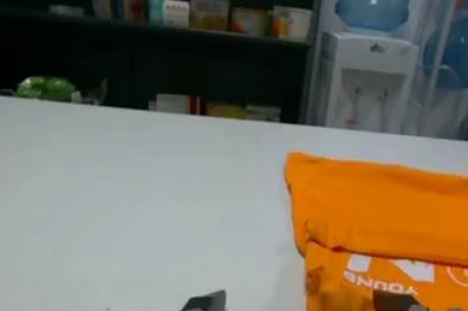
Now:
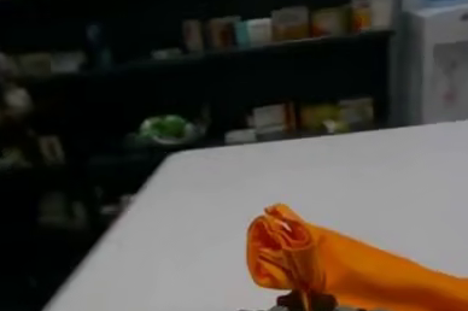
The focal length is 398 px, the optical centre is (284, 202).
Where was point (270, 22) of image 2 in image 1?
[188, 7]
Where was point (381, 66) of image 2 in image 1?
[295, 81]
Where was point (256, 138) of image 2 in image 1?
hidden
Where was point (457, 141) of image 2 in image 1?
[304, 143]
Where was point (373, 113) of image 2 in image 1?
hidden
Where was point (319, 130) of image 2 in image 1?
hidden
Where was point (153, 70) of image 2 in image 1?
[49, 26]
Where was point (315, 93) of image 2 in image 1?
[225, 92]
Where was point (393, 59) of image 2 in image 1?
[307, 76]
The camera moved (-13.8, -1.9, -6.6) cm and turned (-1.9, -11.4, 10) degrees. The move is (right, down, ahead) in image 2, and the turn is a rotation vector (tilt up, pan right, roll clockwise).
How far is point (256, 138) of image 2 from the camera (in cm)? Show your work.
Same point in image 1: hidden, so can't triangulate
Estimated depth ≈ 170.1 cm
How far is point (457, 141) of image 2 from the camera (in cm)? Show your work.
Same point in image 1: (304, 143)
Lens distortion: small
Without the rotation = (304, 143) rotated by (1.9, 11.4, -10) degrees = (373, 118)
Disparity in x = 373 - 457 = -84 px
Pixels from centre = 373 - 284 = 89 px
Depth = (focal length · move right - pixels from centre · move ahead) / disparity = (398 · (-13.8) - 89 · (-6.6)) / (-84) = (-5492.4 - (-587.4)) / (-84) = -4905 / (-84) = 58.4 cm
